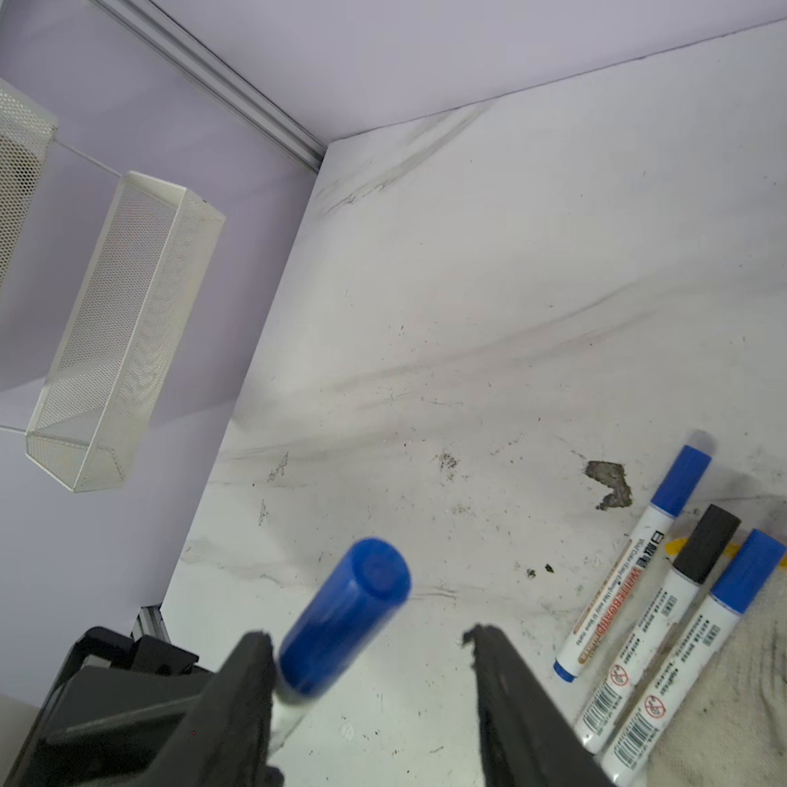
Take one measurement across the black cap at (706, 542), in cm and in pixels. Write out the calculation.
True span ≈ 3.4 cm
Edges: (685, 576), (726, 511)
Span in pixels = √((726 - 685)² + (576 - 511)²) = 77 px
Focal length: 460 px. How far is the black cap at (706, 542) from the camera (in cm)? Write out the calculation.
Depth = focal length · true span / span in pixels = 460 · 3.4 / 77 = 20.3 cm
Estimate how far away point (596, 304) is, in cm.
30.3
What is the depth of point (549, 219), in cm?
34.8
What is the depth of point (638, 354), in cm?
27.7
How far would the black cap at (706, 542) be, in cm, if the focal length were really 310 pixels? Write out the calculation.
Depth = focal length · true span / span in pixels = 310 · 3.4 / 77 = 13.7 cm
